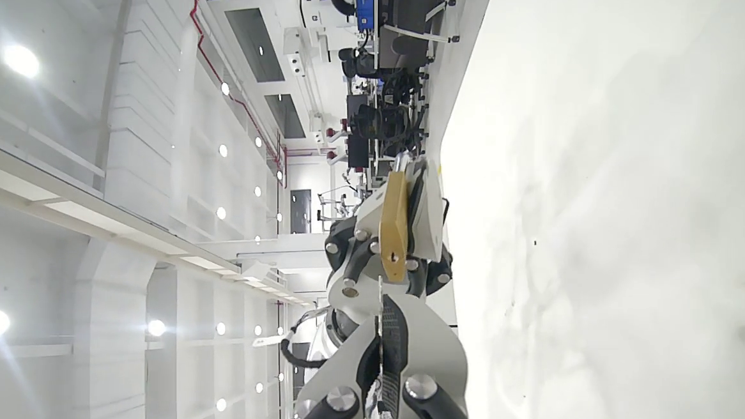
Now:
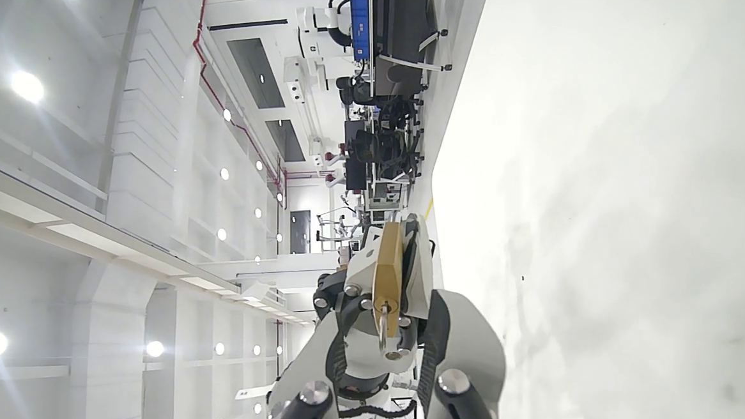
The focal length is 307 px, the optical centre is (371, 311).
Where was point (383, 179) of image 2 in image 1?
[385, 156]
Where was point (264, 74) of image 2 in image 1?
[264, 46]
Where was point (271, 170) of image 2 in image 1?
[271, 147]
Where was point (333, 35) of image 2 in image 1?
[336, 4]
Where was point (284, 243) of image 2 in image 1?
[284, 222]
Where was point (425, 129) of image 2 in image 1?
[430, 105]
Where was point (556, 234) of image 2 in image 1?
[568, 190]
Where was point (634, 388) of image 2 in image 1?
[641, 333]
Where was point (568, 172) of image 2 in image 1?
[583, 125]
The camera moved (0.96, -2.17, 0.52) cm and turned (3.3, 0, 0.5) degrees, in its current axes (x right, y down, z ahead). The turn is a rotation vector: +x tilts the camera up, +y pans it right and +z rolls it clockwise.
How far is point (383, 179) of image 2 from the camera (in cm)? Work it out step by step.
In image 1: (385, 156)
Lens distortion: small
Without the rotation = (385, 156) rotated by (-3.3, 0, -0.5) degrees = (383, 177)
Parallax in y = 177 - 179 = -2 px, too small to triangulate
Estimated depth ≈ 511.5 cm
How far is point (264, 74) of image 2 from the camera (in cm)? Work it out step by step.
In image 1: (264, 46)
Lens distortion: too large to triangulate
Estimated depth ≈ 614.4 cm
